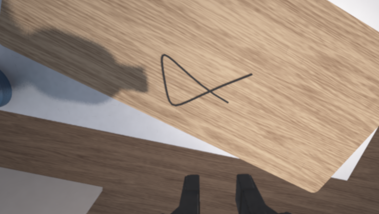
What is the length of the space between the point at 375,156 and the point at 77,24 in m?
1.73

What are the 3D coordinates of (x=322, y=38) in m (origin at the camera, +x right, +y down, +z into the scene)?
(0.217, -0.112, 0.302)

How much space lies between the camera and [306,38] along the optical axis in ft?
1.00

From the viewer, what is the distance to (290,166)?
38.5cm

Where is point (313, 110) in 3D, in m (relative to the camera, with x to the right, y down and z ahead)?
(0.228, 0.007, 0.343)

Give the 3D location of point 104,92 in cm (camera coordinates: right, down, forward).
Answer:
(-16.0, -2.7, 36.6)

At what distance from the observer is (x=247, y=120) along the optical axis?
1.180 feet

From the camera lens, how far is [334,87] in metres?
0.33

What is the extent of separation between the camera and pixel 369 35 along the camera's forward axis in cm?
29.4

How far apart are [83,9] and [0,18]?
14.8 centimetres

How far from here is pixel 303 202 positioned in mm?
1377

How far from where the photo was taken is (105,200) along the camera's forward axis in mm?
1522

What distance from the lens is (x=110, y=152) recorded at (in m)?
1.37

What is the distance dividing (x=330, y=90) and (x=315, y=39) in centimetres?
9.4

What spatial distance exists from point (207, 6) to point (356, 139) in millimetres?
372

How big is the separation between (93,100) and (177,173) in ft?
3.69

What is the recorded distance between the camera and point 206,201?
144.5 centimetres
